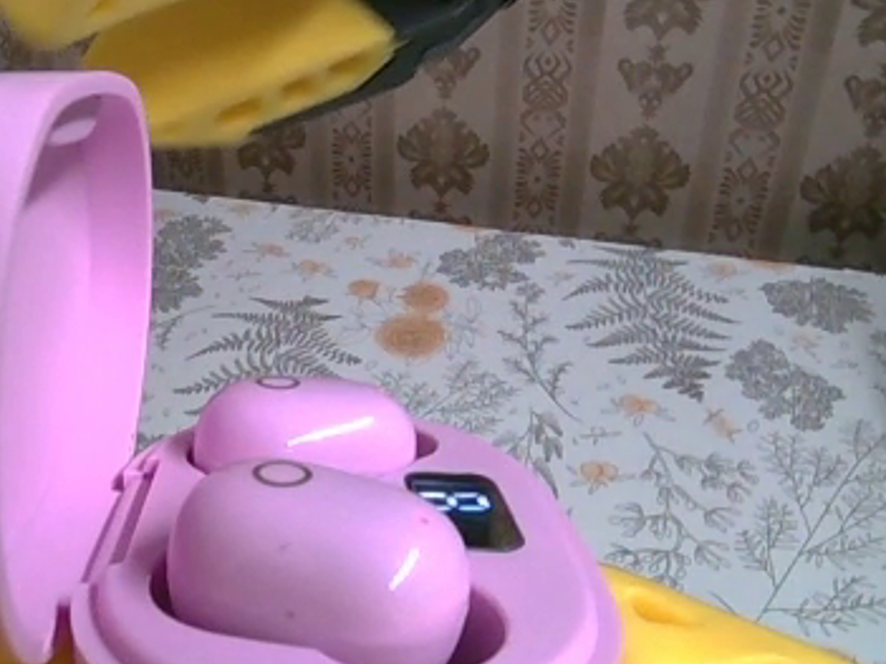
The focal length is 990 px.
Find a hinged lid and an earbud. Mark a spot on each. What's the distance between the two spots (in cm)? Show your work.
Hinged lid: pixel (1, 324), depth: about 5.1 cm
Earbud: pixel (339, 564), depth: about 6.1 cm
Offset across the image: about 2.4 cm
Depth offset = 6.1 - 5.1 = 1.0 cm
Distance = sqrt(offset across the image^2 + depth offset^2) = sqrt(2.4^2 + 1.0^2) = 2.6 cm
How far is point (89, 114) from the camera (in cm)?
7.9
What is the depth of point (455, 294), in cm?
61.2
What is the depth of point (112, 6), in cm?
14.7
